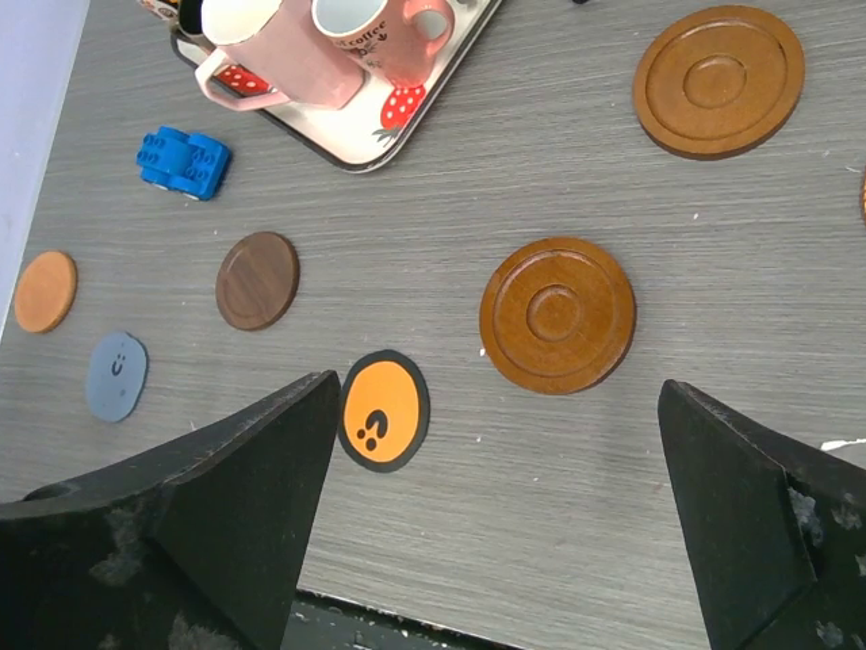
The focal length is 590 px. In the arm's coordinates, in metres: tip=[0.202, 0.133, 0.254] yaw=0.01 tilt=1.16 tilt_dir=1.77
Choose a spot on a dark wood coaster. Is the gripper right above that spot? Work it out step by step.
Dark wood coaster: pixel (719, 80)
Where the gripper would land: (648, 438)
Gap right in the picture ≈ 0.060 m
Gap up in the picture ≈ 0.236 m
Picture right, in the arm's axes = (cos(yaw), sin(yaw)) = (cos(0.01), sin(0.01)) = (1.000, 0.010)
Picture up, in the arm's axes = (-sin(yaw), cos(yaw)) = (-0.010, 1.000)
Move = gap right × picture right + gap up × picture up = 0.060 × (1.000, 0.010) + 0.236 × (-0.010, 1.000) = (0.058, 0.237) m
Goal = tip + move = (0.202, 0.133) + (0.058, 0.237) = (0.260, 0.370) m
Distance to move = √(0.058² + 0.237²) = 0.244 m
Lined up (within 0.02 m)? 0.244 ≥ 0.02, so no
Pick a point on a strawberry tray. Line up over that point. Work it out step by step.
Strawberry tray: pixel (356, 134)
Where the gripper would land: (648, 438)
Gap right in the picture ≈ -0.232 m
Gap up in the picture ≈ 0.258 m
Picture right, in the arm's axes = (cos(yaw), sin(yaw)) = (cos(0.01), sin(0.01)) = (1.000, 0.010)
Picture up, in the arm's axes = (-sin(yaw), cos(yaw)) = (-0.010, 1.000)
Move = gap right × picture right + gap up × picture up = -0.232 × (1.000, 0.010) + 0.258 × (-0.010, 1.000) = (-0.235, 0.256) m
Goal = tip + move = (0.202, 0.133) + (-0.235, 0.256) = (-0.033, 0.389) m
Distance to move = √((-0.235)² + 0.256²) = 0.348 m
Lined up before moving (within 0.02 m)? 0.348 ≥ 0.02, so no
